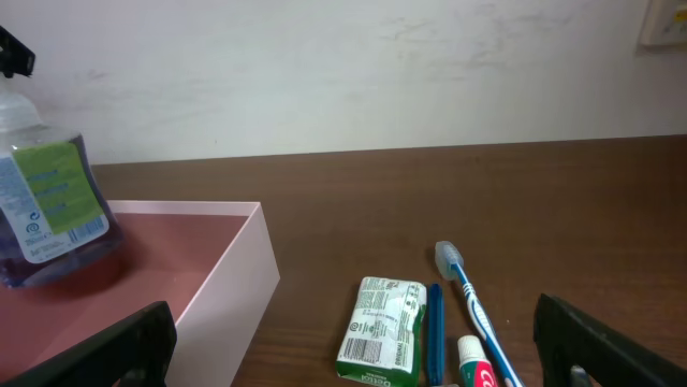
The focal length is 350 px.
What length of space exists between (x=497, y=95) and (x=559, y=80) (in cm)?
9.1

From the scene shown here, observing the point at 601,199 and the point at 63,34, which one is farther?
the point at 63,34

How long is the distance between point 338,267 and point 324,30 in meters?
0.369

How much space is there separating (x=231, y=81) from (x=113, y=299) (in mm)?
385

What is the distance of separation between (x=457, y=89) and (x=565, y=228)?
277mm

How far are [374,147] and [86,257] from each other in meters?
0.453

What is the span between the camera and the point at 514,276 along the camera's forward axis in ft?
1.069

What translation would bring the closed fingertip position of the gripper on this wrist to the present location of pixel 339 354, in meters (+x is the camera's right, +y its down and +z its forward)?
(0.000, 0.079, 0.150)

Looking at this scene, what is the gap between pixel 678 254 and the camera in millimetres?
330

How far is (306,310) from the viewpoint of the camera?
1.048ft

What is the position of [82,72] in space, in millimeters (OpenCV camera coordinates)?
(-462, -214, 617)

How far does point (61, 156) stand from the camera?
262 millimetres

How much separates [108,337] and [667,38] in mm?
694

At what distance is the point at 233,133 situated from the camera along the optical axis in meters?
0.645

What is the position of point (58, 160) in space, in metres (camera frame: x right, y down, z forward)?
(-0.212, -0.024, 0.260)

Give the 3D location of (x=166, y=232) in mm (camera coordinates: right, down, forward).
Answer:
(-179, 42, 358)

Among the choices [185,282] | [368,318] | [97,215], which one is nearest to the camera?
[368,318]

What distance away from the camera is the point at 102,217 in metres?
0.298

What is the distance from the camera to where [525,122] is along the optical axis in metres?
0.570

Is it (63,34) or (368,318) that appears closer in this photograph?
(368,318)

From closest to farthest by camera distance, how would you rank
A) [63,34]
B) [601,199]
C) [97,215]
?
1. [97,215]
2. [601,199]
3. [63,34]

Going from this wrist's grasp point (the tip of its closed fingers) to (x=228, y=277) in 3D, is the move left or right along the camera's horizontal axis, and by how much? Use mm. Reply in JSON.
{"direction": "left", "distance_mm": 83}

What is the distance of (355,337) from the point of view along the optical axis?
252 millimetres

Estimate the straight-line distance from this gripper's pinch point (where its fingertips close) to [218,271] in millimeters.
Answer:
173

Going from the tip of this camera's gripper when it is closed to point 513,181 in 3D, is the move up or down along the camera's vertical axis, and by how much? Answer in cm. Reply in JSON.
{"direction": "up", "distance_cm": 5.0}

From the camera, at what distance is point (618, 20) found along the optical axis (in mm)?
484

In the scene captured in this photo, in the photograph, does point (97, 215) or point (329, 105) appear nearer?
point (97, 215)
